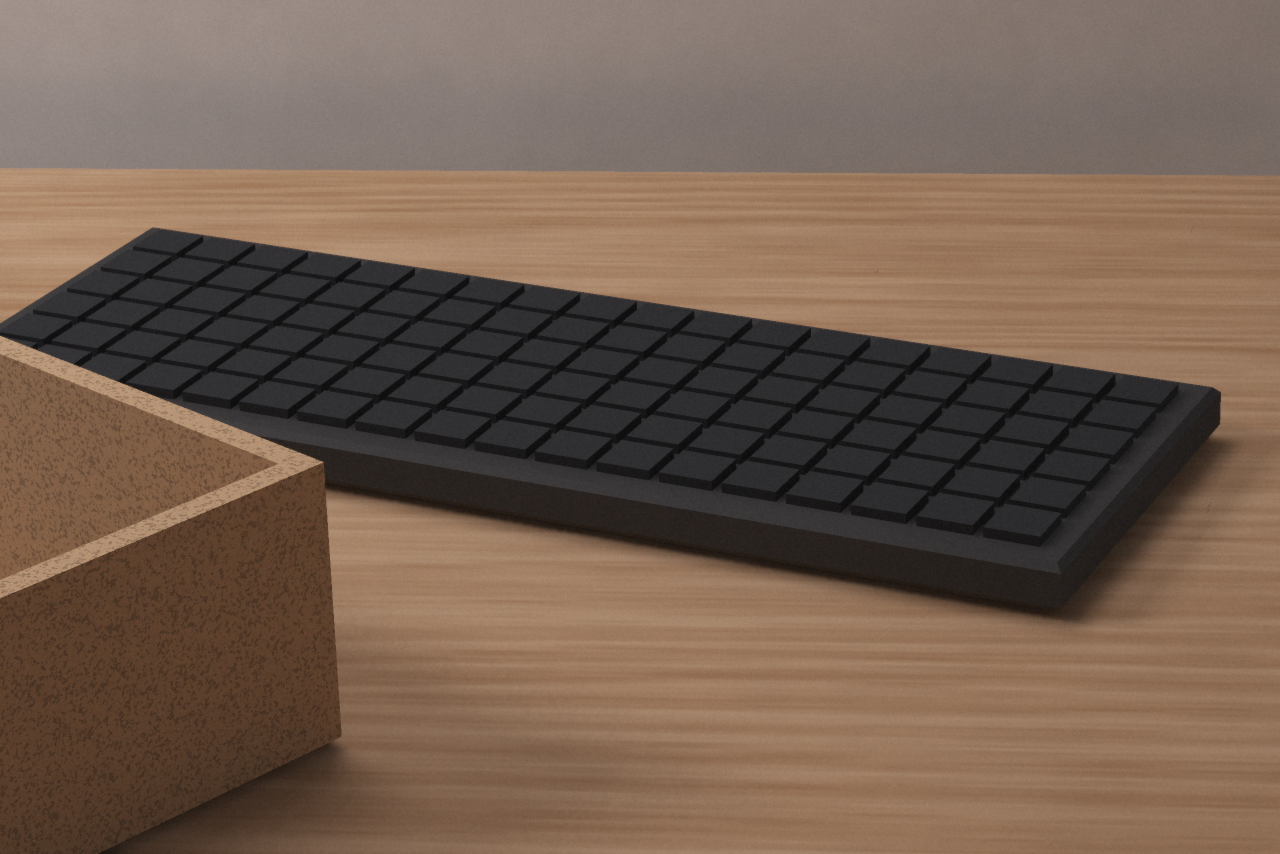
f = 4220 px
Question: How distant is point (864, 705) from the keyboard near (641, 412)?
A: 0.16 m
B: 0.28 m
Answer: A

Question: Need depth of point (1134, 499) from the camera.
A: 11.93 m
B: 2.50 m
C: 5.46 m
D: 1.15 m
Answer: D

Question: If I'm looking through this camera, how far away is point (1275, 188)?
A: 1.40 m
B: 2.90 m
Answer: A

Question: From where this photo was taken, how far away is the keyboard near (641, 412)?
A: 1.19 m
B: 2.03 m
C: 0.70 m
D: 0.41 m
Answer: A

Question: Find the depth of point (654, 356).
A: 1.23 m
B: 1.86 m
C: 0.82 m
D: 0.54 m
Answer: A

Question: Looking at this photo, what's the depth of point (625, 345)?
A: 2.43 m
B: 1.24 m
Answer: B

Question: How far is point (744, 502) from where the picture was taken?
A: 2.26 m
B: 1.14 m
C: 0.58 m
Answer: B

